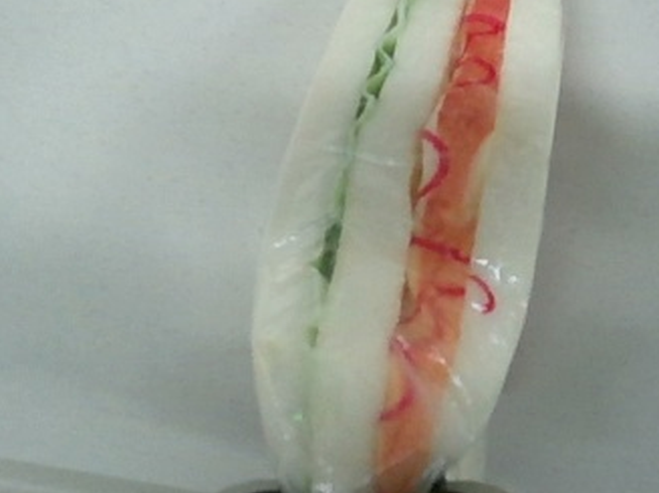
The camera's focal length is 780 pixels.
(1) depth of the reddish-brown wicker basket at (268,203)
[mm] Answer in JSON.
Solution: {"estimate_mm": null}
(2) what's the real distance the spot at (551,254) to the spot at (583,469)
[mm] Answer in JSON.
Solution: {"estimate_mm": 73}
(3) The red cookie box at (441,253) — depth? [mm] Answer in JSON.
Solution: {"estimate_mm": null}
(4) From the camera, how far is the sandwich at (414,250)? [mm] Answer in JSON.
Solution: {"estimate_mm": 129}
